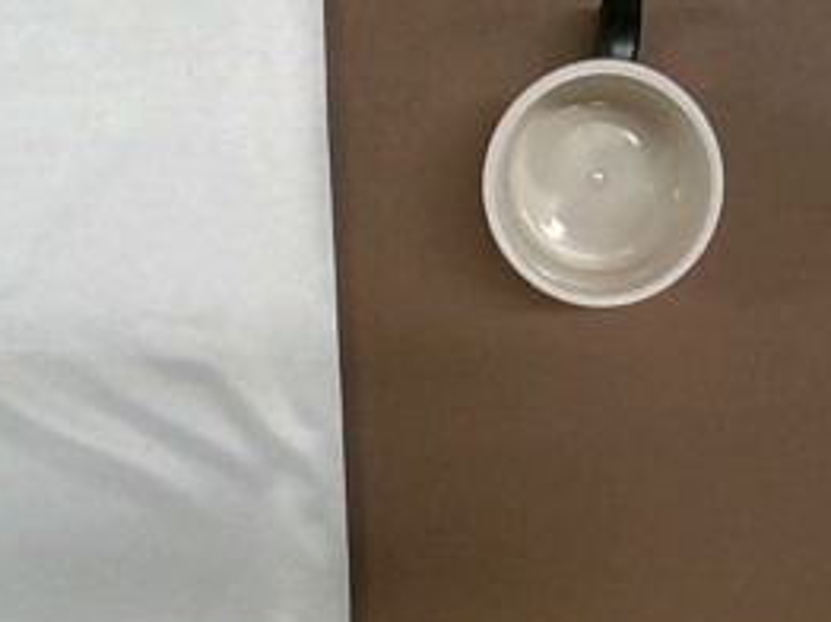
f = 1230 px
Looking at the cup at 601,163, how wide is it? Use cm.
9.9 cm.
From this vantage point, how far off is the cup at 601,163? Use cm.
56.0 cm.
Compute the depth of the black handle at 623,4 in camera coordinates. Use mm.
518 mm.
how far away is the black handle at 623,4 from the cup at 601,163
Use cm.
7.1 cm.
